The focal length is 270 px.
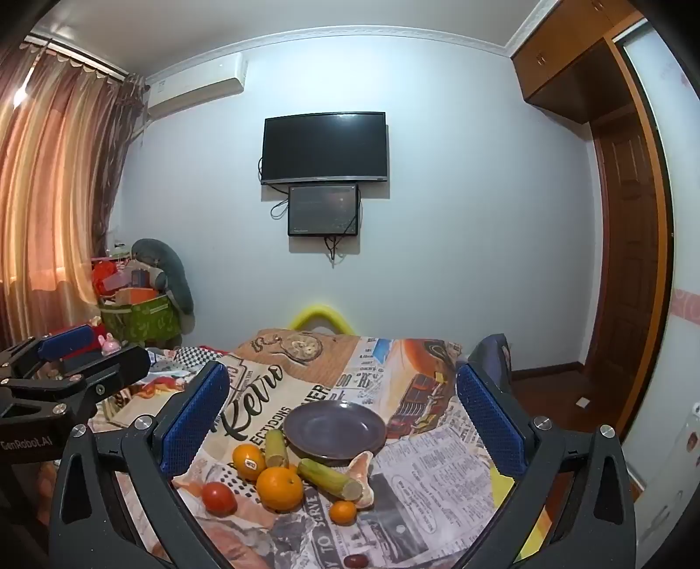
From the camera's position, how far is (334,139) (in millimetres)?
1359

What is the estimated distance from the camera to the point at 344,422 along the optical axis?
19.65 inches

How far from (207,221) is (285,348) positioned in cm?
122.2

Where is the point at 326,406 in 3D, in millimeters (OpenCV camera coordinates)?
(-33, 249, 542)

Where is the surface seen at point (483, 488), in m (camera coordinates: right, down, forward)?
(0.220, 0.309, 0.294)

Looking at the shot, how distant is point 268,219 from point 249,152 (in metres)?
0.464

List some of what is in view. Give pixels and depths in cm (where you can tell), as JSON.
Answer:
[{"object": "dark grape", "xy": [355, 560]}, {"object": "pomelo wedge", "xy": [362, 475], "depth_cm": 33.1}, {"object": "dark purple plate", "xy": [334, 430], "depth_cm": 47.2}, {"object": "red tomato", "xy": [218, 496], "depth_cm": 24.6}, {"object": "small tangerine", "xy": [341, 512], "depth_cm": 26.1}]

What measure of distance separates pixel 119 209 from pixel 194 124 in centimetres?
93.9

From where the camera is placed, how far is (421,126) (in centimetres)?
136.7

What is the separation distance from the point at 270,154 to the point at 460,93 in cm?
128.7

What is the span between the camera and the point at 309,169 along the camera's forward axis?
1.394 meters

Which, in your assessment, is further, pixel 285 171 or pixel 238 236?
pixel 238 236

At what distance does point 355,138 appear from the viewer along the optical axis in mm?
1349

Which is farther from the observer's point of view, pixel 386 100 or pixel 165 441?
pixel 386 100

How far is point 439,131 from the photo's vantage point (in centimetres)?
136.2

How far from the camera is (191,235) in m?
1.577

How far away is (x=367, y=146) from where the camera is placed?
1.355 m

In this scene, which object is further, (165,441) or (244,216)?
(244,216)
